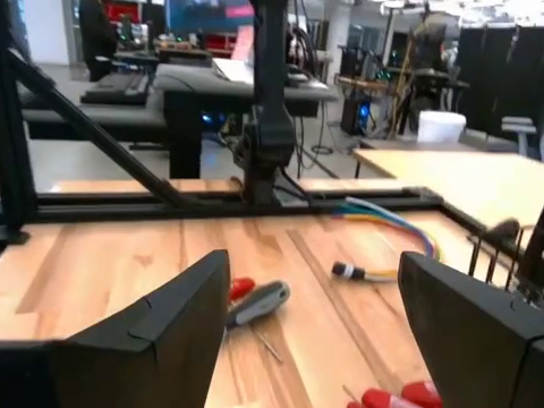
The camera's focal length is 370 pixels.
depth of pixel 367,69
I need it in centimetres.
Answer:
472.5
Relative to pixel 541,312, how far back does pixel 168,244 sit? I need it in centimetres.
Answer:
45.8
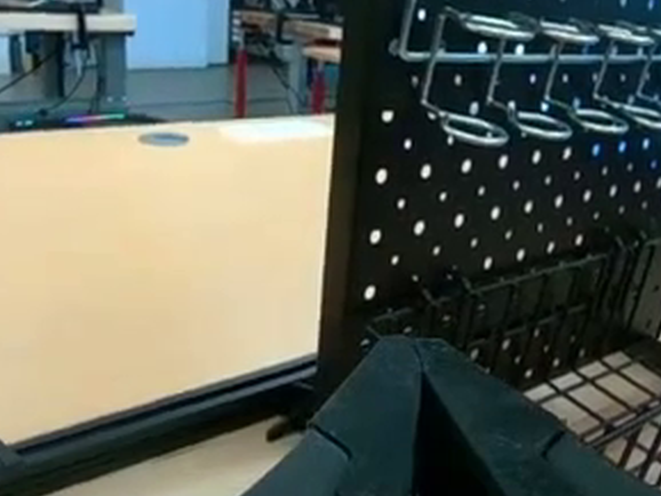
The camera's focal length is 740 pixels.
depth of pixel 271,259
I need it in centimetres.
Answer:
57.3
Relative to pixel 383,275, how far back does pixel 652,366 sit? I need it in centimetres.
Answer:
11.7
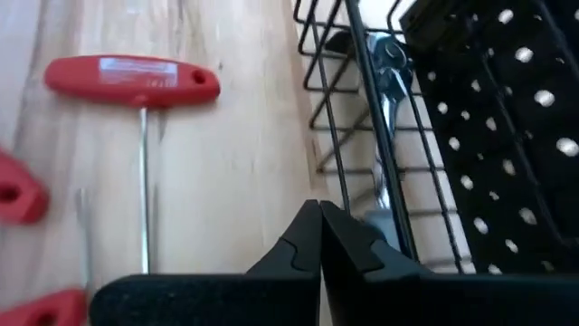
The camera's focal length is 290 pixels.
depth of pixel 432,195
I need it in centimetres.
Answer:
20.0
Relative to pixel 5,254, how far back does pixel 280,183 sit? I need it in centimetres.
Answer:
5.2
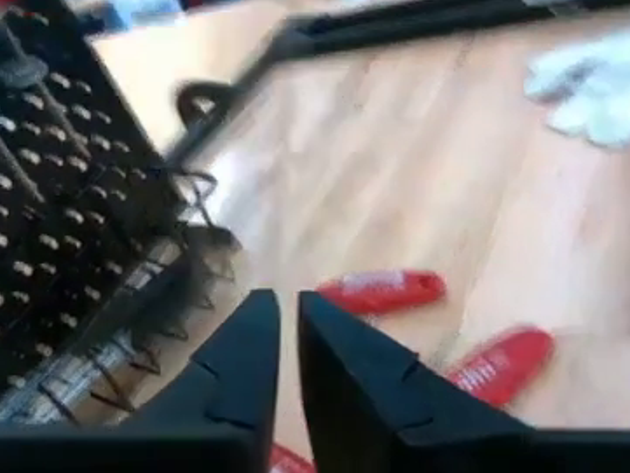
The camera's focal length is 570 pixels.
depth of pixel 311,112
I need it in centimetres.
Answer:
56.0
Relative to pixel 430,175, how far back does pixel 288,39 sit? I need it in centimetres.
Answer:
26.6
